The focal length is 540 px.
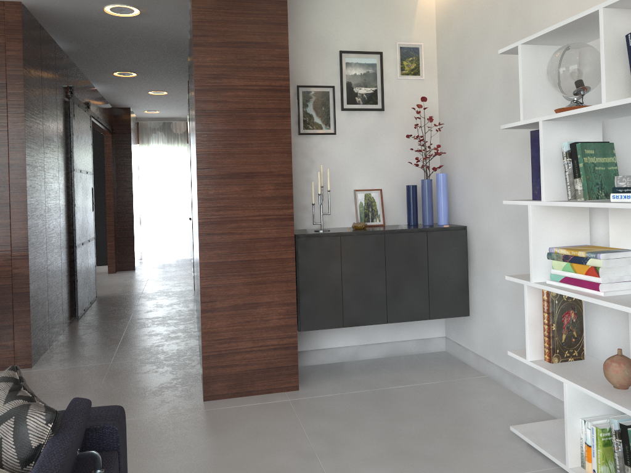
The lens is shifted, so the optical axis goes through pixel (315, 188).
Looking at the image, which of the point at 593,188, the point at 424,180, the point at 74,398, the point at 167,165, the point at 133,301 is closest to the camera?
the point at 74,398

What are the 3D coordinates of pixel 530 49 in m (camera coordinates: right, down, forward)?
(0.96, -0.62, 2.44)

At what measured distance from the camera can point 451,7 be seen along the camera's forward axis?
368 centimetres

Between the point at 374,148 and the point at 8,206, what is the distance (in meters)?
2.57

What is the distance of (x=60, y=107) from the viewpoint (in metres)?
4.91

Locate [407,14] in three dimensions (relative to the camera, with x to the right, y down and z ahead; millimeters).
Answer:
(648, -1229, 3855)

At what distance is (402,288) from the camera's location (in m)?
3.40

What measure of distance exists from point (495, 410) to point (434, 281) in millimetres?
857

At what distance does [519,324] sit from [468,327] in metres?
0.60

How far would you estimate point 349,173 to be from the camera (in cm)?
375

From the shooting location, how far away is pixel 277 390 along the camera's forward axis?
3177mm

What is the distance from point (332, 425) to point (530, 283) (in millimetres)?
1197

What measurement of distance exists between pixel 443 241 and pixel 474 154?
1.92ft

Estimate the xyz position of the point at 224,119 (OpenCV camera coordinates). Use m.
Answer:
(-0.52, -0.39, 3.12)

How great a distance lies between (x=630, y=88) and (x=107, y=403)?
3025 mm

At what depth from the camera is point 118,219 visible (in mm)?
8458

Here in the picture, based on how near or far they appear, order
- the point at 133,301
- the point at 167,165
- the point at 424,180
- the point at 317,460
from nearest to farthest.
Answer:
1. the point at 317,460
2. the point at 424,180
3. the point at 133,301
4. the point at 167,165

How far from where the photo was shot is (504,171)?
3.11 metres

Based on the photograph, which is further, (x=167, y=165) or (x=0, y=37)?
(x=167, y=165)

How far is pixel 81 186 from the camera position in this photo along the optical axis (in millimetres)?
5552

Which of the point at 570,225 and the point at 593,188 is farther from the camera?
the point at 570,225

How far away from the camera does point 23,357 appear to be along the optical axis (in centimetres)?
377

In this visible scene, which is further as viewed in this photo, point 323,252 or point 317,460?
point 323,252
